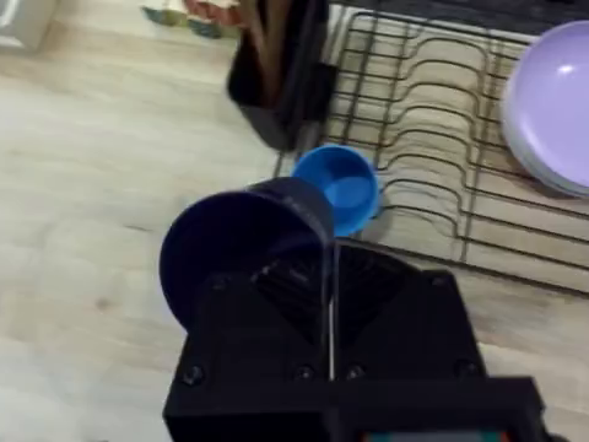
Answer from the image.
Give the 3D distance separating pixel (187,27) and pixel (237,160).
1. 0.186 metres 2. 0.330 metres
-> 1. 0.186 metres
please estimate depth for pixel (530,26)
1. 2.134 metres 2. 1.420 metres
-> 2. 1.420 metres
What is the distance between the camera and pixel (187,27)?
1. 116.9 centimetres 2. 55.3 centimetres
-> 2. 55.3 centimetres
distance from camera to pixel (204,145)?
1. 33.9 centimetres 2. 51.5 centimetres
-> 2. 51.5 centimetres
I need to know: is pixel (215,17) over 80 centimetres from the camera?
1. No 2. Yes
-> 1. No
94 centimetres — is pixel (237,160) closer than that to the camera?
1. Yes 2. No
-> 1. Yes
